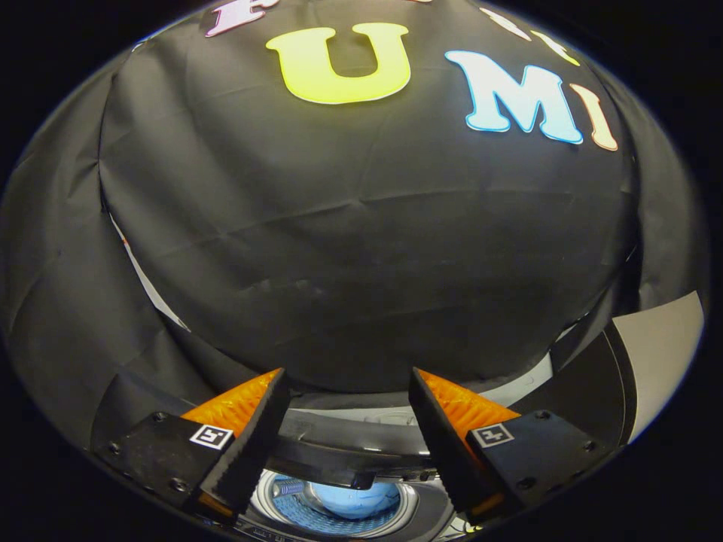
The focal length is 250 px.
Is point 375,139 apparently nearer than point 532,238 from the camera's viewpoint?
Yes

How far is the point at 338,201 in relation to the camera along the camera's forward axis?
0.51m

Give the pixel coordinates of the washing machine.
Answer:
(347, 452)

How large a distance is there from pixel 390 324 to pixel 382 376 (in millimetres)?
271

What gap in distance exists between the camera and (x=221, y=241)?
18.77 inches

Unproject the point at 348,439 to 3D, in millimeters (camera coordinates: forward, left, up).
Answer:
(231, 14, -232)

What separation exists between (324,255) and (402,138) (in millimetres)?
349

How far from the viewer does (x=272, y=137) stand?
414 millimetres

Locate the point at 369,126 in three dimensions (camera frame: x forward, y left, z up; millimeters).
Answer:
(439, -19, 354)

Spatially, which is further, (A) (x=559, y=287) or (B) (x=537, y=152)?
(A) (x=559, y=287)

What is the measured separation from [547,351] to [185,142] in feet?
5.19

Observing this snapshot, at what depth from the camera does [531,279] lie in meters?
0.62

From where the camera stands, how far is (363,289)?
59.4 cm

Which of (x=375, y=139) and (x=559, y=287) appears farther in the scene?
(x=559, y=287)

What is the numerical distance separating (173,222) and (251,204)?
0.19 metres

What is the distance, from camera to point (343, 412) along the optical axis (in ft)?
2.63

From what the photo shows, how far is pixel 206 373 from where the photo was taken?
56.9 cm

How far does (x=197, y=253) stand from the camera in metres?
0.47
